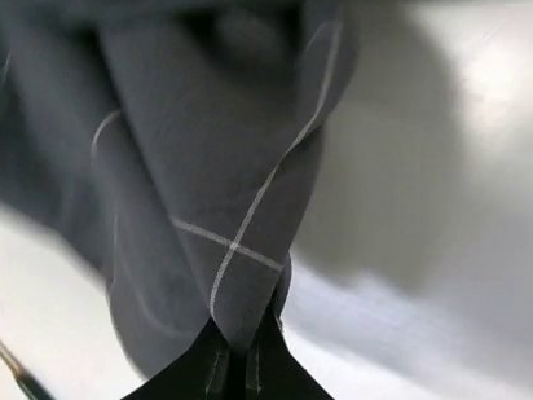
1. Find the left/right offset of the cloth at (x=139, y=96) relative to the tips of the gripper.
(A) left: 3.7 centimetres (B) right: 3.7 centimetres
(A) left: 3.7 centimetres
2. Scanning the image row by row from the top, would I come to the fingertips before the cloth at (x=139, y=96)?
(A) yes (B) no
(B) no
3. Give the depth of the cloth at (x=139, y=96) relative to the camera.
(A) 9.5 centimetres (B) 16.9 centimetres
(B) 16.9 centimetres
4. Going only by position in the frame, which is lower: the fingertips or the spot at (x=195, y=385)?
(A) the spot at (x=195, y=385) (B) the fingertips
(A) the spot at (x=195, y=385)
